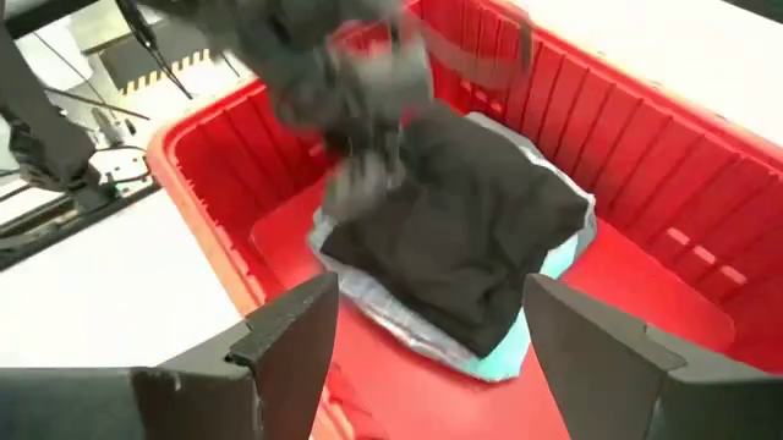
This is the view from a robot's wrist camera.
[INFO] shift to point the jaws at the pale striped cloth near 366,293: Left: 4.0 cm / down: 16.9 cm.
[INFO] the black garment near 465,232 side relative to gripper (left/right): Right.
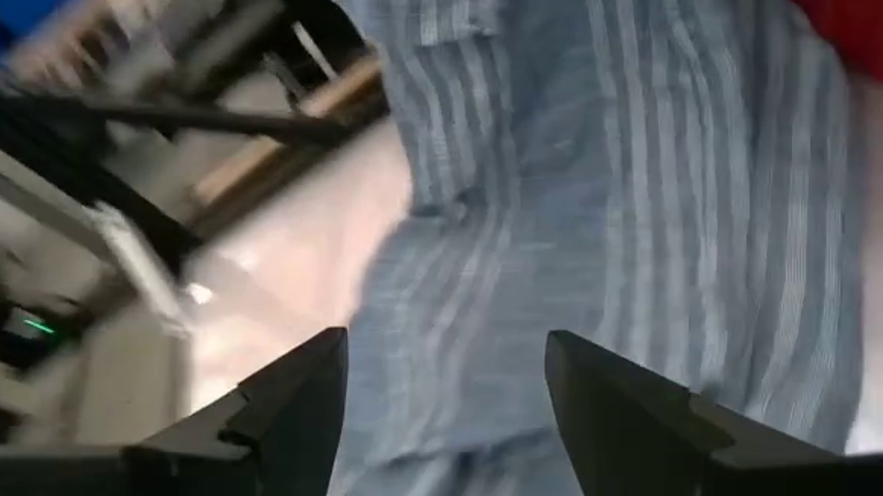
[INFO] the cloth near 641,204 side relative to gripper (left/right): Right.
